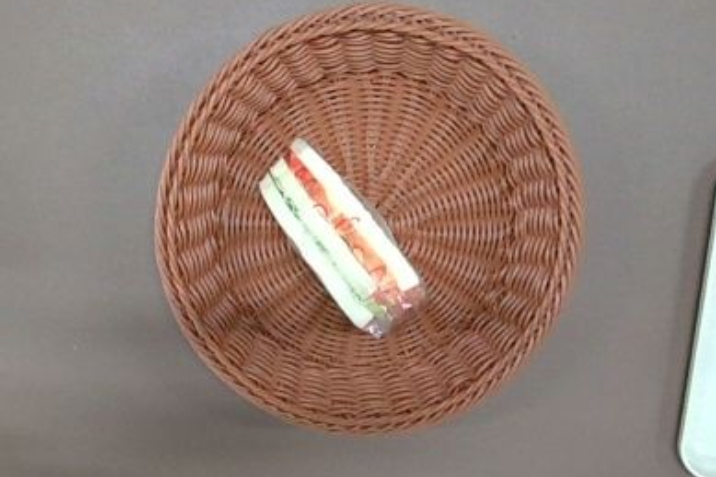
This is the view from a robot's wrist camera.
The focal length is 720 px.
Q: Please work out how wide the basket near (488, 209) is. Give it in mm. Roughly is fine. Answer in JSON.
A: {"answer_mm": 290}
